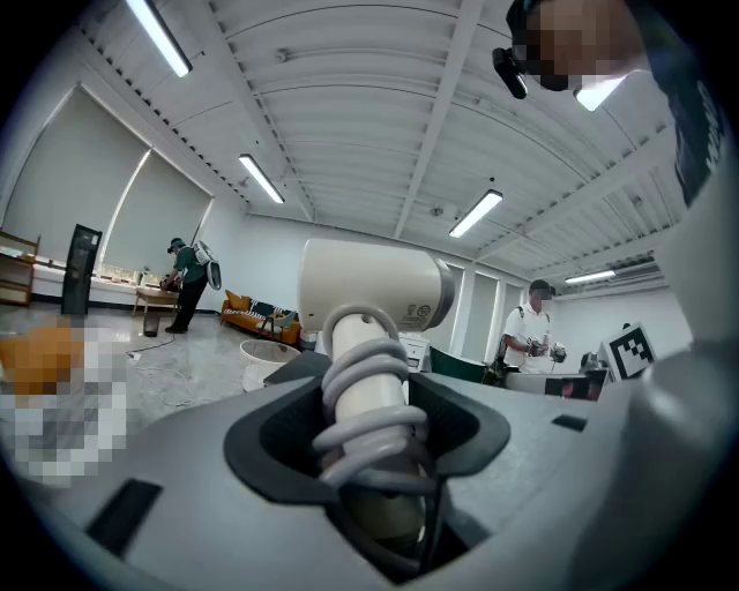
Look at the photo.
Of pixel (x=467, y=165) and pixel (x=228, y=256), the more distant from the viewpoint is pixel (x=228, y=256).
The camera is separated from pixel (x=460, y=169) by 1.7 metres.
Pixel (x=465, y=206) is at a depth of 2.3 metres.
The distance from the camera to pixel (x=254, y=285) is 3.5 metres.
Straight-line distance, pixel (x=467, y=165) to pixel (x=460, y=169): 0.1 metres.
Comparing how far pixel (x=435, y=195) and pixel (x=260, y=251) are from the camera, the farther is pixel (x=260, y=251).
